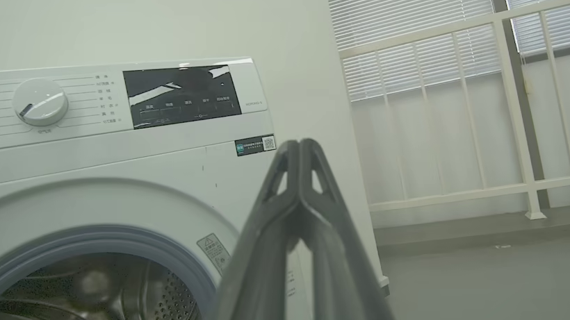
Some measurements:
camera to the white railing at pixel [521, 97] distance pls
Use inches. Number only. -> 57.2
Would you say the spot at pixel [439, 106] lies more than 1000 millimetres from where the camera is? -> Yes
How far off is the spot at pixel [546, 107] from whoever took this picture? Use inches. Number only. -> 57.2
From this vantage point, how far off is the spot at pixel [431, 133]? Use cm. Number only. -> 166.8
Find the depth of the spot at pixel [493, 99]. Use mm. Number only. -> 1518
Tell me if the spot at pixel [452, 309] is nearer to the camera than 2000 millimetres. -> Yes
